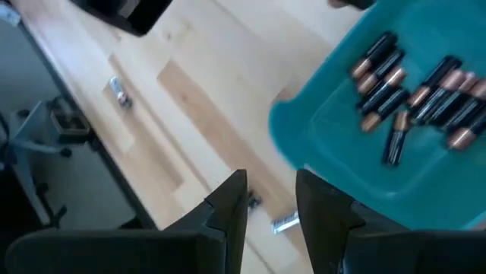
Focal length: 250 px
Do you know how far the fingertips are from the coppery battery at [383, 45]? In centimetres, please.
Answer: 19.4 centimetres.
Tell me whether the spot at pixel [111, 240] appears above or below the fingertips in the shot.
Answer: Below.
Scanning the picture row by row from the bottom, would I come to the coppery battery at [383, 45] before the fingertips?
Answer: No.
